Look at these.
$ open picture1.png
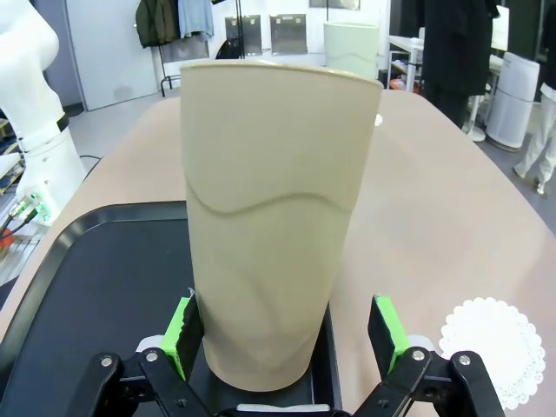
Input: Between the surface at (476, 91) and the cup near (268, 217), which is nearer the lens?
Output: cup near (268, 217)
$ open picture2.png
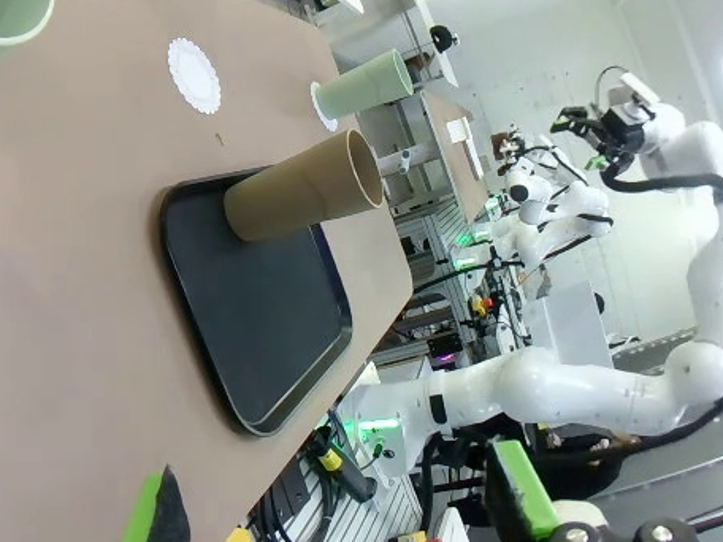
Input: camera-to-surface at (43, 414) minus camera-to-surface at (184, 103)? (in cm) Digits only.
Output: -26.4
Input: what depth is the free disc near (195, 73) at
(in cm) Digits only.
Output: 62.7
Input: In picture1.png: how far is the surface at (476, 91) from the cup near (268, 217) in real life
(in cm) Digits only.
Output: 199.1
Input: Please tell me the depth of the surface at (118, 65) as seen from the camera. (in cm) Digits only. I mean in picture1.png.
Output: 321.7
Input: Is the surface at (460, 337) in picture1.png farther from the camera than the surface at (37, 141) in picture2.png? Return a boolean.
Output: false
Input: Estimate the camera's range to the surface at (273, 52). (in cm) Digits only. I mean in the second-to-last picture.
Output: 338.1
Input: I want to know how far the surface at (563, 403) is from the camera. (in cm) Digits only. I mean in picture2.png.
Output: 94.4
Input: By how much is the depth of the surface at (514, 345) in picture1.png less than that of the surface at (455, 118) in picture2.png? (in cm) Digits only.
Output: 273.6
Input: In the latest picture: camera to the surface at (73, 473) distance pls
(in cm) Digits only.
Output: 33.5
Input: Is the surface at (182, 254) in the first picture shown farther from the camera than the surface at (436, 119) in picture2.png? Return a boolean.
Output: false
